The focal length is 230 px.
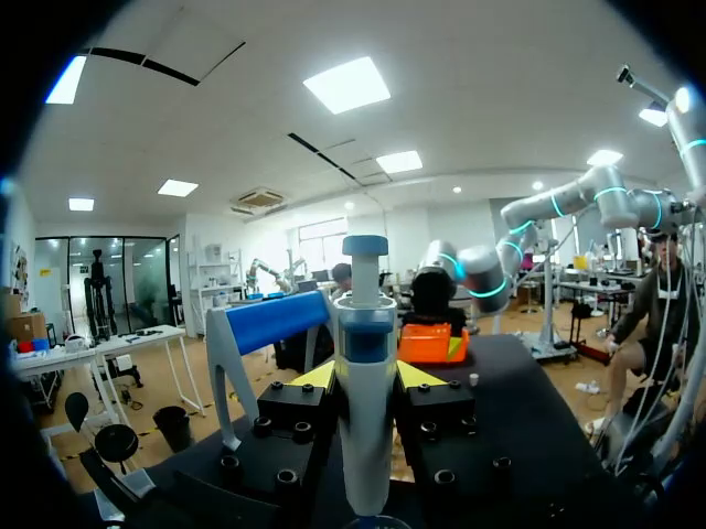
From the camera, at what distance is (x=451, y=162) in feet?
10.677

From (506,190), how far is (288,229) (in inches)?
223.60

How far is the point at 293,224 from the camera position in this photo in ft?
19.450

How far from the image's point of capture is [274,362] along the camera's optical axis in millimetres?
2705

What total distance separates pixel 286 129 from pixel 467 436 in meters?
2.760

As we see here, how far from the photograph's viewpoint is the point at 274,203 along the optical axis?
439.3cm

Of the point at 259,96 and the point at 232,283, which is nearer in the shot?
the point at 259,96

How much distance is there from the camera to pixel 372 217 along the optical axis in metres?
5.739

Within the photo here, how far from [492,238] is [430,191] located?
1963 mm

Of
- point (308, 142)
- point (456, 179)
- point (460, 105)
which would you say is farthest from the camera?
point (456, 179)

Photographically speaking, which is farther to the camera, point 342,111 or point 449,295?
point 342,111

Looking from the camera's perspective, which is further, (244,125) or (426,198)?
(426,198)

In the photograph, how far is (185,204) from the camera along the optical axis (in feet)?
11.090

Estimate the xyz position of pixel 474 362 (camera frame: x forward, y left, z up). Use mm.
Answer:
(637, -344, -268)

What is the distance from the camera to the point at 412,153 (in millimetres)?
2889

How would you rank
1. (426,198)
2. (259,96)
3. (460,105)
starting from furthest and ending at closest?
(426,198), (460,105), (259,96)

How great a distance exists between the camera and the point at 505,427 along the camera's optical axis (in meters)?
0.310

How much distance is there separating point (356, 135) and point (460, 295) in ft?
7.013

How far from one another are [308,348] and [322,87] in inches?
77.93

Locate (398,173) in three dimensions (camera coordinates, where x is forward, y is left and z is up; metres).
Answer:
(3.732, -0.596, 1.763)

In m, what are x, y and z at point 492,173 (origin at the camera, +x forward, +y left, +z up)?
(3.367, -2.241, 1.790)

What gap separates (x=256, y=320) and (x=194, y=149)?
9.456 feet

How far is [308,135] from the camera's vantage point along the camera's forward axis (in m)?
2.281
